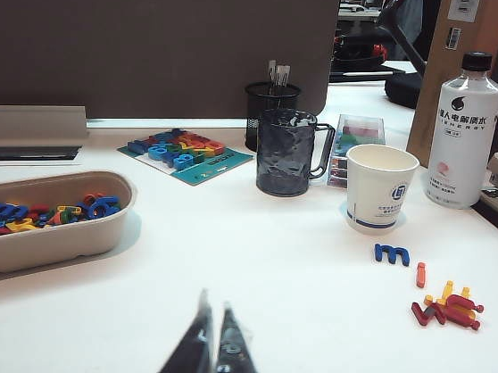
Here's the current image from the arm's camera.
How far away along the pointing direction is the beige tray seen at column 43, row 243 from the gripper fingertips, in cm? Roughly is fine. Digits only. 20
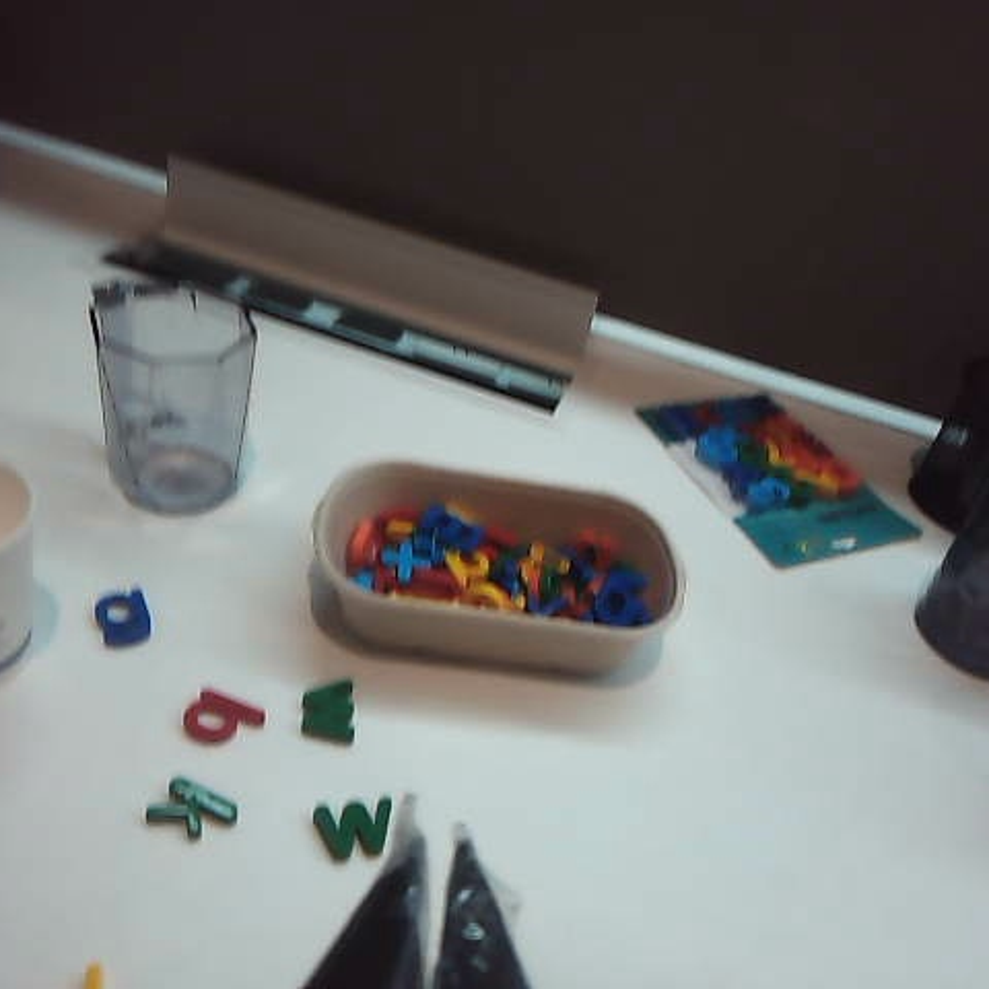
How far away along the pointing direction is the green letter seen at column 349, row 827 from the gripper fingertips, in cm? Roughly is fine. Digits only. 19
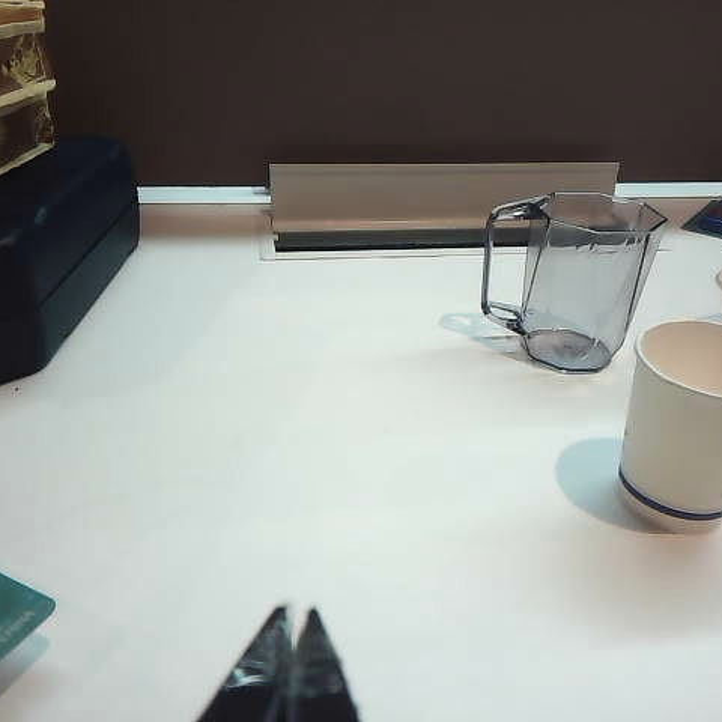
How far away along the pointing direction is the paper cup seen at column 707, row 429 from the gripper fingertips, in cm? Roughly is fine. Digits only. 18
